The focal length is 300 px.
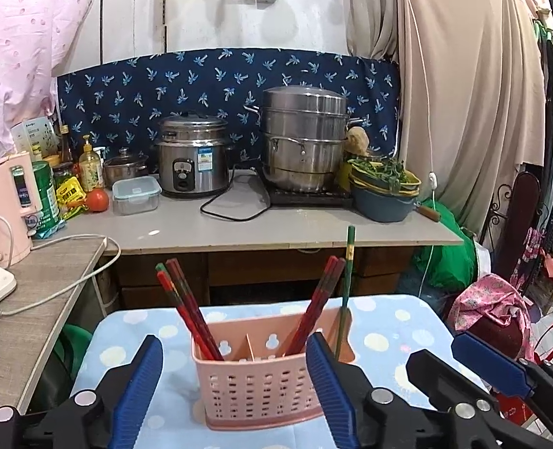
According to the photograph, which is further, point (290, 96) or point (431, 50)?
point (431, 50)

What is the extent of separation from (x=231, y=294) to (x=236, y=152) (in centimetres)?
58.2

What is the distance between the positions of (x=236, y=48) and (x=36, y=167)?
0.82m

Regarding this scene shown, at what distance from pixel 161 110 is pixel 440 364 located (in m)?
1.21

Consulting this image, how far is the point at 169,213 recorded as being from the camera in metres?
0.84

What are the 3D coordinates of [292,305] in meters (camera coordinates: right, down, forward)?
(0.033, 0.155, 0.563)

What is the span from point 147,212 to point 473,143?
139.1cm

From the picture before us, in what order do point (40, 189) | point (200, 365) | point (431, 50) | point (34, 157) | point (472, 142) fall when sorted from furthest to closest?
point (472, 142) → point (431, 50) → point (34, 157) → point (40, 189) → point (200, 365)

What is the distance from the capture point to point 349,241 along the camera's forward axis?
341mm

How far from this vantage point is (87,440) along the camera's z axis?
0.05m

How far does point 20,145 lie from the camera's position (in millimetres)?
740

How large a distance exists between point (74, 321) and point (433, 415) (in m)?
0.86

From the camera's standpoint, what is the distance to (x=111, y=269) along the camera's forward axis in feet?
2.60

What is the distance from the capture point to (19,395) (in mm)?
230

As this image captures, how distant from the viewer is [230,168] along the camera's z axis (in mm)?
1272

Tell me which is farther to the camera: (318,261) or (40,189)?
(318,261)

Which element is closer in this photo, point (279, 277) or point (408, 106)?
point (279, 277)

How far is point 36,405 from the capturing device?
0.38 meters

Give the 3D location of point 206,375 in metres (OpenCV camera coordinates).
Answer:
(-0.068, 0.153, 0.269)

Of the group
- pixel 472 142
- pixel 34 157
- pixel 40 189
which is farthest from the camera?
pixel 472 142

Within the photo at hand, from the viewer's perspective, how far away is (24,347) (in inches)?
11.95

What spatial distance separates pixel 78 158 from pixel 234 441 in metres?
1.06

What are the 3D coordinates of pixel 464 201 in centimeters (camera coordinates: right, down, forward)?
(95.5, -14.4, 130.2)
